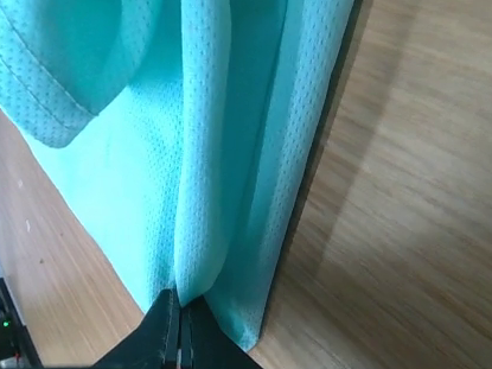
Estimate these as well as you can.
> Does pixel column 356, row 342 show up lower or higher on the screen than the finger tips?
lower
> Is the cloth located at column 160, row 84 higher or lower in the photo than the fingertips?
higher
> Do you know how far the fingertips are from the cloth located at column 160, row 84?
7 cm
